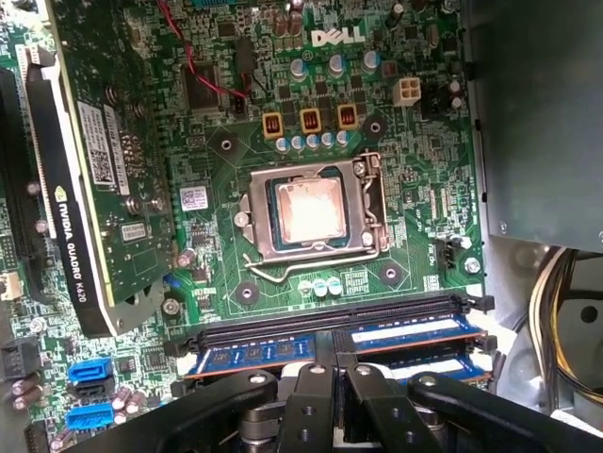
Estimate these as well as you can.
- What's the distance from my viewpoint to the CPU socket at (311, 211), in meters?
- Maybe 0.184 meters.
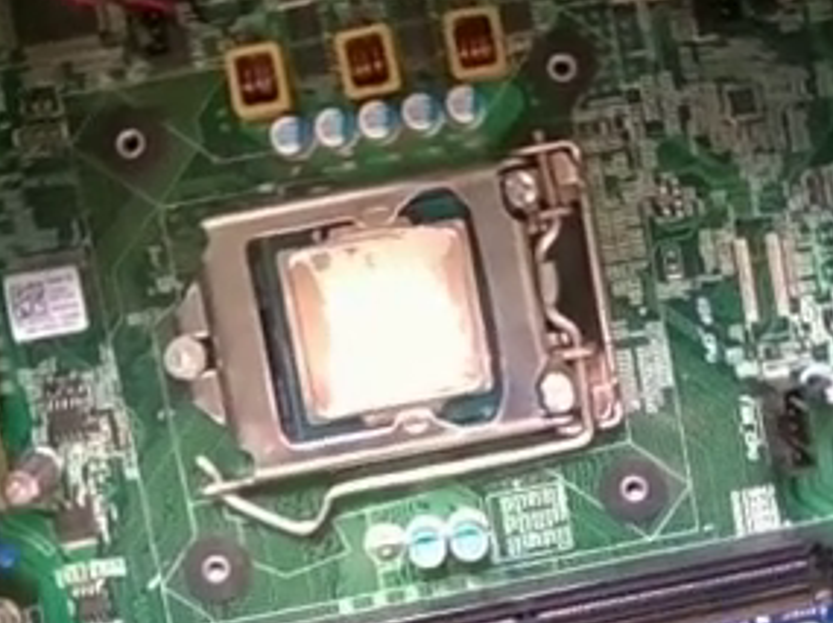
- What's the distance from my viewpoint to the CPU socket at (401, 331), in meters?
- Maybe 0.196 meters.
